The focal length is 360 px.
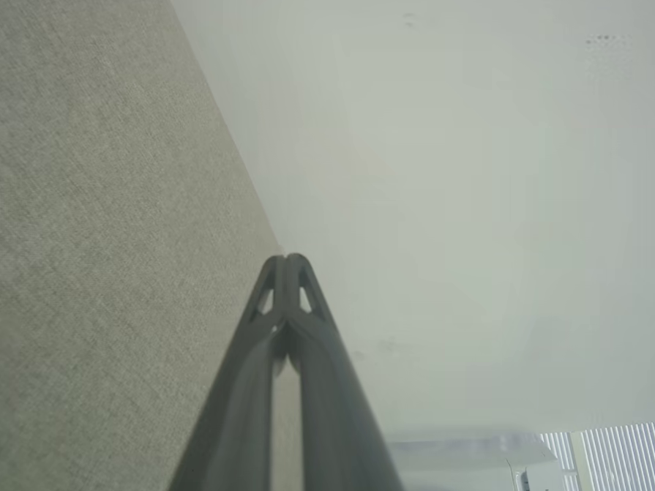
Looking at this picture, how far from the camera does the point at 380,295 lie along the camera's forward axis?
841 mm

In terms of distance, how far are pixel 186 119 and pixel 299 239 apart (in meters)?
0.476

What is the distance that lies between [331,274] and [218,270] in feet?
1.735

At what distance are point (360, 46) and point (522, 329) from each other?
0.744 meters

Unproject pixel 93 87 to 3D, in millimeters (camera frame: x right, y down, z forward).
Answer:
(-133, -90, 191)

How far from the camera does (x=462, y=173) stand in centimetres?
64.2

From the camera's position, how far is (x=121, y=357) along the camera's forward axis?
18.2cm

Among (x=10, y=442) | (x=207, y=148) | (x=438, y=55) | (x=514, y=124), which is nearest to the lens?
(x=10, y=442)

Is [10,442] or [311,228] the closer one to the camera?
[10,442]

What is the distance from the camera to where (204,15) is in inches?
19.56

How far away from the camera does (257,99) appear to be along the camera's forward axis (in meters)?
0.574

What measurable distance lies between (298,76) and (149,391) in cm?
49.8

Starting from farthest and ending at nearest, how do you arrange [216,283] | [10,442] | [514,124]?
[514,124]
[216,283]
[10,442]

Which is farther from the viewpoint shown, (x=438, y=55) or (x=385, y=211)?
(x=385, y=211)

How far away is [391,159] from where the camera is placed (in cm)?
63.1

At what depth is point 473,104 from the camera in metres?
0.563

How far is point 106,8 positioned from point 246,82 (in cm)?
36.0

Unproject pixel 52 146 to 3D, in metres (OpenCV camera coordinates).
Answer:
(-0.133, -0.048, 0.161)

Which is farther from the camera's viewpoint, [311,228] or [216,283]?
[311,228]

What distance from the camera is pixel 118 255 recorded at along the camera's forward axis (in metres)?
0.190

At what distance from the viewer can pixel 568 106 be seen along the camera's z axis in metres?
0.552

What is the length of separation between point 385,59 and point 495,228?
1.265 ft

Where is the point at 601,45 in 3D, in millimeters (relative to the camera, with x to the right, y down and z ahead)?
(385, -281, 501)
